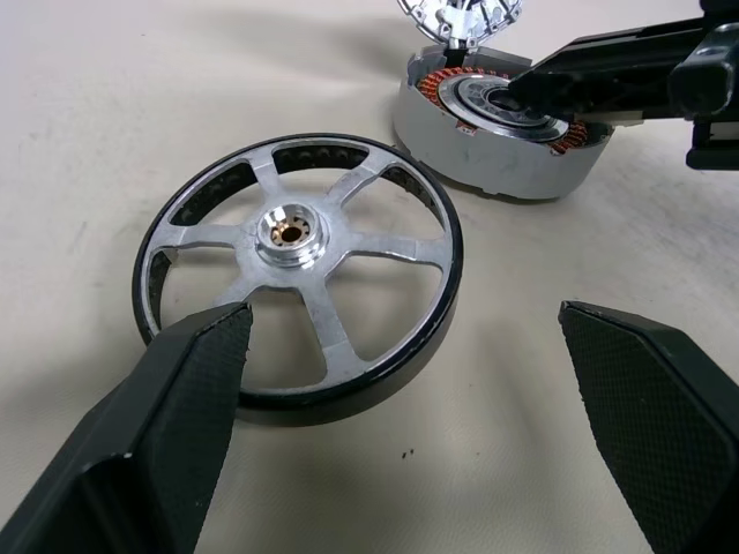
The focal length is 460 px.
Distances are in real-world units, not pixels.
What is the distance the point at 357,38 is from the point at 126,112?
14.5 centimetres

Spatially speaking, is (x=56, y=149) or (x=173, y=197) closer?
(x=173, y=197)

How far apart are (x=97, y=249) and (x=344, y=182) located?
8.0 cm

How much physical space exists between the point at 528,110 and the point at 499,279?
0.272 ft

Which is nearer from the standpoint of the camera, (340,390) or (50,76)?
(340,390)

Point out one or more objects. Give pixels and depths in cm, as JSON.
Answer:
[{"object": "spoked rotor", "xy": [300, 266], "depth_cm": 11.3}]

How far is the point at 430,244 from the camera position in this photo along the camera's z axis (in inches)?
4.60

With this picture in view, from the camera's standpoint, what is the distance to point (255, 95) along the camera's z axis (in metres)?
0.211

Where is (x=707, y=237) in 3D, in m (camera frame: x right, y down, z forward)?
(0.143, -0.018, 0.191)

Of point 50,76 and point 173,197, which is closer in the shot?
point 173,197

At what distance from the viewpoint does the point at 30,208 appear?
0.146 meters

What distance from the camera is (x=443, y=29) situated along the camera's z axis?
21.3cm

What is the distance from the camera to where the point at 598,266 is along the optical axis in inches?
6.57

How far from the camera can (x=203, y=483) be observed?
0.237 feet

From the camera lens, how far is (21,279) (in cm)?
12.8

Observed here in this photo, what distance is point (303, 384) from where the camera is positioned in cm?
12.0

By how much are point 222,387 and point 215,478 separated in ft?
0.050

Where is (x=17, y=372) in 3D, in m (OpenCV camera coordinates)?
(-0.087, 0.023, 0.111)
